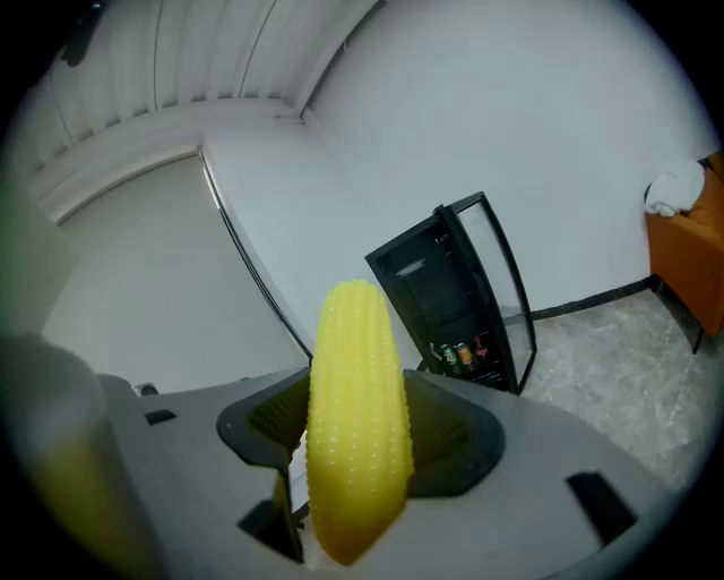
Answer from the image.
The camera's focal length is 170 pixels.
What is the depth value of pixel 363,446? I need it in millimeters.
70 millimeters
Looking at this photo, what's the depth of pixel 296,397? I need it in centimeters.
8.7 centimeters
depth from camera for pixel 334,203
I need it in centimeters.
128.6 centimeters
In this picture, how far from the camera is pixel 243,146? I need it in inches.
36.8 inches
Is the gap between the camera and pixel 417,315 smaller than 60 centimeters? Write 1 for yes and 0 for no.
0
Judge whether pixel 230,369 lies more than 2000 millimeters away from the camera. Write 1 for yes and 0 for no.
0
